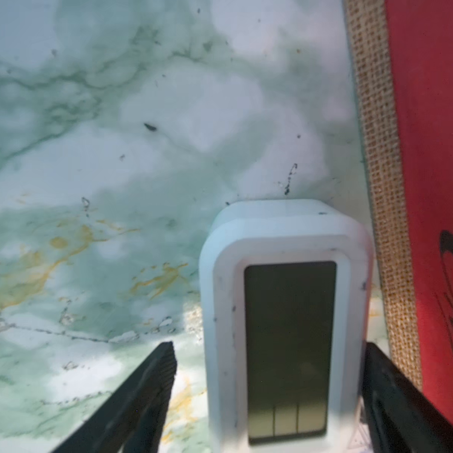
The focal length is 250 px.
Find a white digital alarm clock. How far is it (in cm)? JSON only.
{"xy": [285, 261], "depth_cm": 7.5}
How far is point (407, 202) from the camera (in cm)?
10.1
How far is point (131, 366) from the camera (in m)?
0.106
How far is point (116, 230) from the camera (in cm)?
9.3
